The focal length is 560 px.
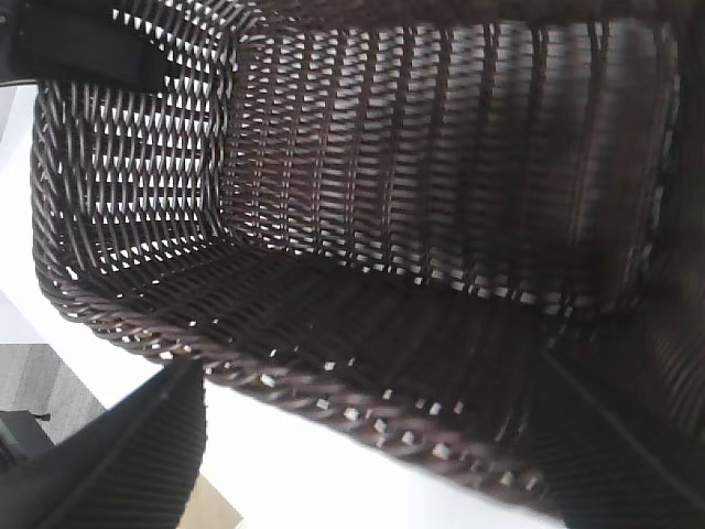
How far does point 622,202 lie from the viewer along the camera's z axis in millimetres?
207

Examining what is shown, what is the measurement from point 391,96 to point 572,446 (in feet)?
0.637

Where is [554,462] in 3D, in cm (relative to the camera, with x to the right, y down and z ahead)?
(3.8, 4.0, 10.9)

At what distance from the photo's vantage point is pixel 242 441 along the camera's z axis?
1.125 ft

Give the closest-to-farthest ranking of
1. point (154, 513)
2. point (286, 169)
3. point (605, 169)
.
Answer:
point (154, 513), point (605, 169), point (286, 169)

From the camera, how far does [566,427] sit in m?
0.102

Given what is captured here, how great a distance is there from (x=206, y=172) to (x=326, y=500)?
0.190m

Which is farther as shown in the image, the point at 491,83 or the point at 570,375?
the point at 491,83

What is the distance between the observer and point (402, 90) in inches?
10.18

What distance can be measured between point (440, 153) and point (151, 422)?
0.182 m

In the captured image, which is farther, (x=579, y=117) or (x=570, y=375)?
(x=579, y=117)

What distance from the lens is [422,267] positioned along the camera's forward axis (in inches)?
9.89

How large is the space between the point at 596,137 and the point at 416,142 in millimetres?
75

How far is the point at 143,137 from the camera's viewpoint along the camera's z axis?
11.29 inches

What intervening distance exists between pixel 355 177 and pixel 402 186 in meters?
0.026

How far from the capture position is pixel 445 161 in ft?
0.803

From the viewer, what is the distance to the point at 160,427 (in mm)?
98

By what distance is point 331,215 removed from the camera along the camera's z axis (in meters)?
0.273

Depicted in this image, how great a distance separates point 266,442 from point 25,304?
0.915ft

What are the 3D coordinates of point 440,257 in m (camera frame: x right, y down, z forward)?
(0.037, 0.002, 0.247)

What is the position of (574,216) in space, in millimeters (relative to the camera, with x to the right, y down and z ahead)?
(82, -13, 214)

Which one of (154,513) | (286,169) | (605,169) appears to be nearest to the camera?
(154,513)

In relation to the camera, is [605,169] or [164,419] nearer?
[164,419]
